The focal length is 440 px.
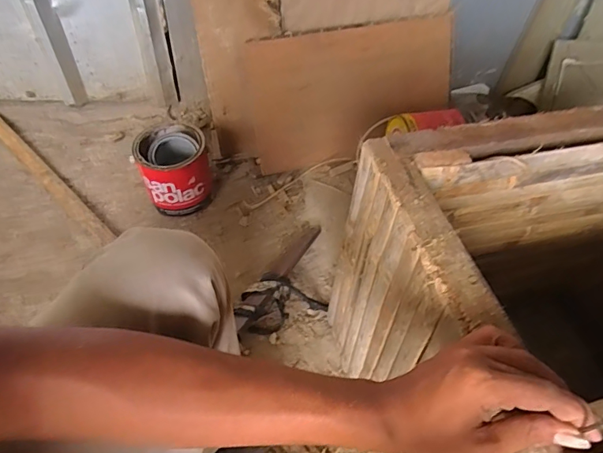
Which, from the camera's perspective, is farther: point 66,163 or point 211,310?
point 66,163

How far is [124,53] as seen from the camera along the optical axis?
1.117m

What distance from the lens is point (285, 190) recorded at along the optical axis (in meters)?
1.046

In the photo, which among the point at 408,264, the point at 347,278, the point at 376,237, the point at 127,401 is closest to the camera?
the point at 127,401

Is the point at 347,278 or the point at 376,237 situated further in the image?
the point at 347,278

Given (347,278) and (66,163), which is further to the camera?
(66,163)

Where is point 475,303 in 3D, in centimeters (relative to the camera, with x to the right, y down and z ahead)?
(14.6, 6.5, 37.7)

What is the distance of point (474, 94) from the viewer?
1.190m

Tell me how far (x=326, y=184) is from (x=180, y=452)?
723 mm

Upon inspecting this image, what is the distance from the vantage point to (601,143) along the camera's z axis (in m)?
0.528

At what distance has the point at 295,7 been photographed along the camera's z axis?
0.949 meters

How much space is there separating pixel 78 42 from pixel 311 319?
911mm

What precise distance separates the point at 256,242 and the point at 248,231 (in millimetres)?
34

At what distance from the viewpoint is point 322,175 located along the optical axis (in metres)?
1.047

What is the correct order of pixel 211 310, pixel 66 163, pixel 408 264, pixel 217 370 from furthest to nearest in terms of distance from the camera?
pixel 66 163 > pixel 408 264 > pixel 211 310 > pixel 217 370

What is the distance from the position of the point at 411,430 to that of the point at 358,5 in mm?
914

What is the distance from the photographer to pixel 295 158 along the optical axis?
1.105m

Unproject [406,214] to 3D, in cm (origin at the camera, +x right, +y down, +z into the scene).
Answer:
(10.4, -1.2, 44.0)

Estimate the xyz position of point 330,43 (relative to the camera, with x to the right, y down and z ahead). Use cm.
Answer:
(6.3, -39.5, 95.3)

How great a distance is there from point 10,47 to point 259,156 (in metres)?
0.702

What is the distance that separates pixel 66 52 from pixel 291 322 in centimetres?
89.9

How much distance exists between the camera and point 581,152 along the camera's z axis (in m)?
0.526

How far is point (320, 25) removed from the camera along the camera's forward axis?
0.997 meters
